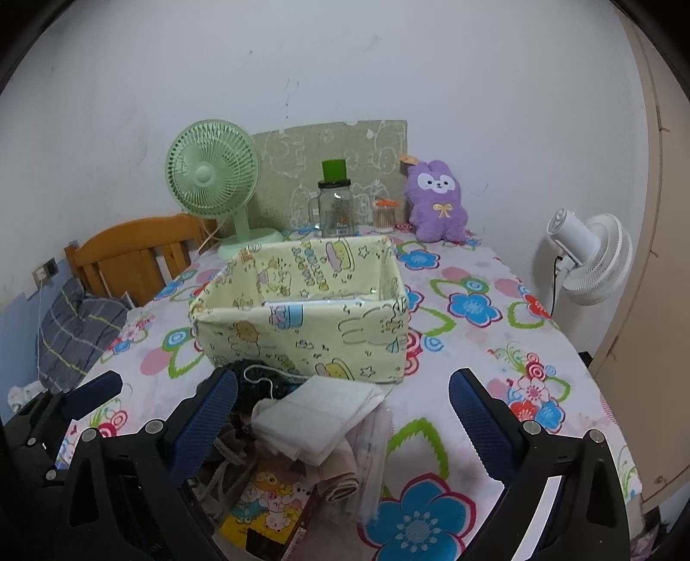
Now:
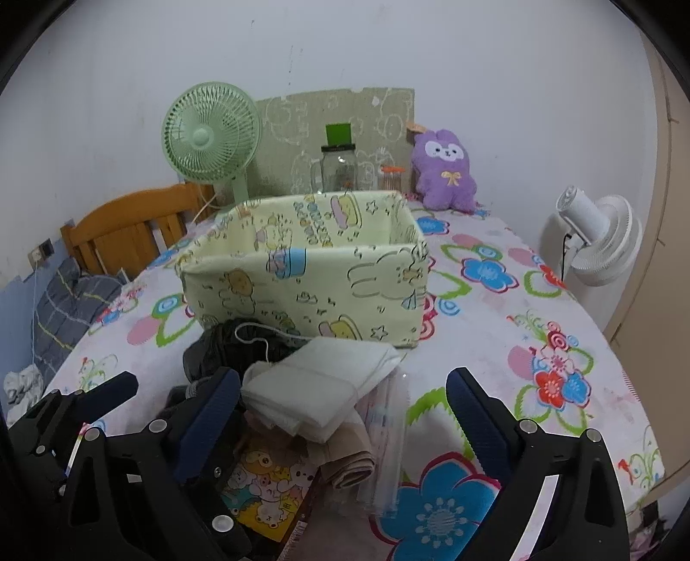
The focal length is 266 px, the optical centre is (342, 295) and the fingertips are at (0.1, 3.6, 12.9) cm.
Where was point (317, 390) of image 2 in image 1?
[313, 423]
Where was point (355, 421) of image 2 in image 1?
[344, 448]
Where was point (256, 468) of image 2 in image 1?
[264, 486]
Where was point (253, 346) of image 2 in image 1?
[260, 385]
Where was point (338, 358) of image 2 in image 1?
[331, 397]
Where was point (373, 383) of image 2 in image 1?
[360, 417]
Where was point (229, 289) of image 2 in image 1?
[237, 336]
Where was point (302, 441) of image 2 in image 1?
[301, 464]
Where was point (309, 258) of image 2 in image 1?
[305, 313]
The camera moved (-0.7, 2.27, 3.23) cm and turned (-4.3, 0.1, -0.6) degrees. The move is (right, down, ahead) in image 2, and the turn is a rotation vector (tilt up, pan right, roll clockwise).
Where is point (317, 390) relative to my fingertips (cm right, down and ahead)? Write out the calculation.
Same point in image 1: (313, 423)
Lens distortion: too large to triangulate
Estimated depth ≈ 13.6 cm
Right of the camera ≈ -1.4 cm
Down from the camera ≈ 5.1 cm
From the fingertips = (right, down, depth) − fingertips = (-1.4, 5.1, 13.6) − (0.1, 3.6, 12.9) = (-1.5, 1.5, 0.7) cm
Between the fingers? maybe
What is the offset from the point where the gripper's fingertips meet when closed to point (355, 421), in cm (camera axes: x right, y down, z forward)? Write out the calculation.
Same point in image 1: (344, 448)
Lens distortion: noticeable, but triangulation still works here
Without the rotation = (344, 448) rotated by (4.3, -0.1, 0.6) degrees = (342, 422)
Disparity in x = 342 − 355 = -13 px
Pixels from centre = 342 − 342 = 0 px
Depth = (focal length × move right − pixels from centre × move ahead) / disparity = (266 × (-0.7) − 0 × 3.23) / (-13) = (-186.2 − 0) / (-13) = -186.2 / (-13) = 14.3 cm
Right of the camera ≈ 0.7 cm
Down from the camera ≈ 7.3 cm
From the fingertips = (right, down, depth) − fingertips = (0.7, 7.3, 14.3) − (0.1, 3.6, 12.9) = (0.6, 3.7, 1.4) cm
Between the fingers? no
